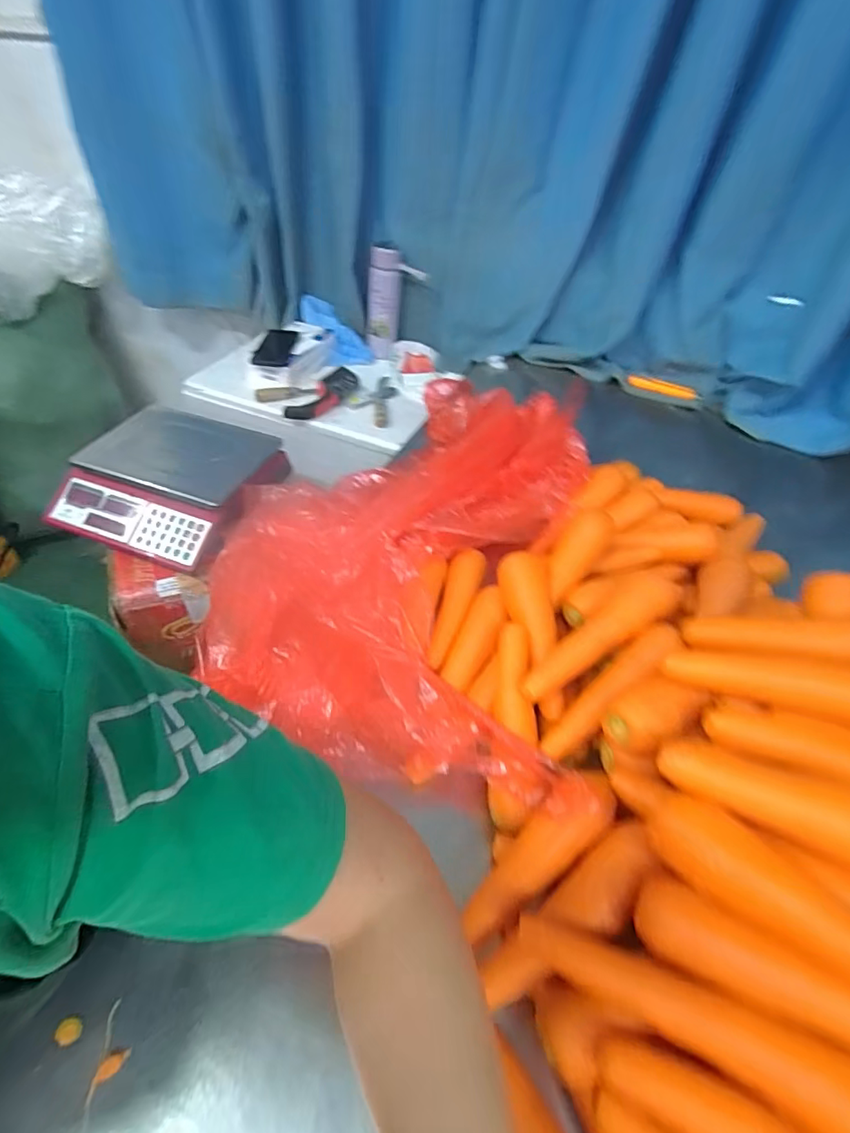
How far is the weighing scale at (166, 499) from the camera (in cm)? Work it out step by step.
Endpoints: (45, 519), (289, 464)
Physical span ≈ 43.1 cm
Span in the image = sqrt((289 - 45)^2 + (519 - 464)^2) = 250 px
Focal length ≈ 500 px
Depth = focal length * physical span / span in the image = 500 * 43.1 / 250 = 86.2 cm
